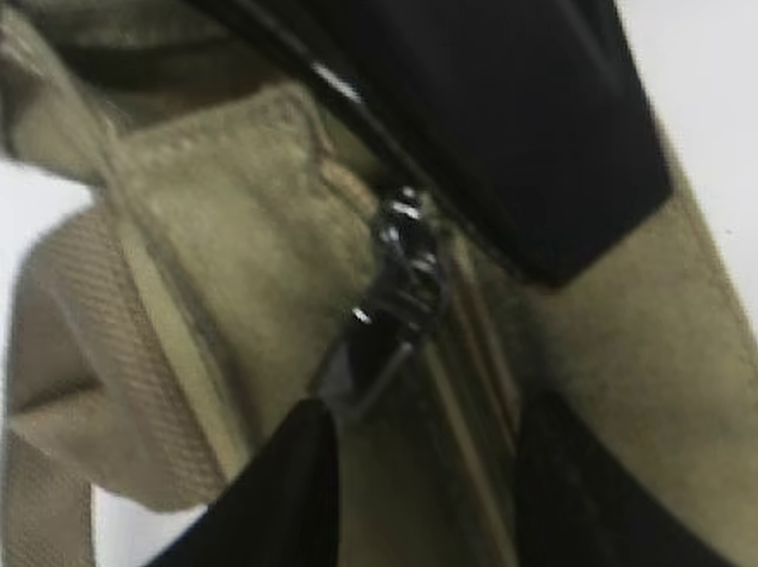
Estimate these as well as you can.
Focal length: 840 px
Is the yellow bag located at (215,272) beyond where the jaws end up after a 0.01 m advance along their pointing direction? Yes
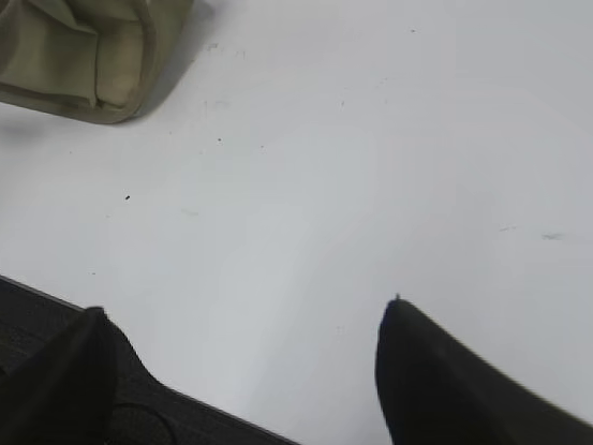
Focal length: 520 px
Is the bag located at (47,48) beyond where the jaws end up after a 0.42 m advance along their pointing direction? No
